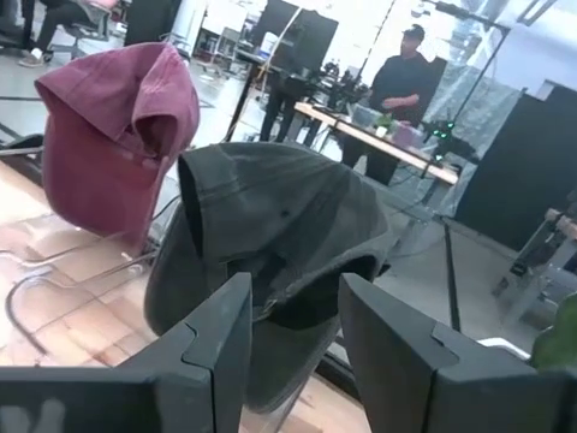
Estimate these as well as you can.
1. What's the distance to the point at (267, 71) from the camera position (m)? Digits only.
3.248
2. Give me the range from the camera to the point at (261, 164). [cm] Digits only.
32.5
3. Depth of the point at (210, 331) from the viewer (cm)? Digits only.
6.9
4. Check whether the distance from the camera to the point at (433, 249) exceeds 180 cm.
Yes.
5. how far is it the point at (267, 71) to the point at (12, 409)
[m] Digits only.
3.443
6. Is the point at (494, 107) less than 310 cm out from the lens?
No.
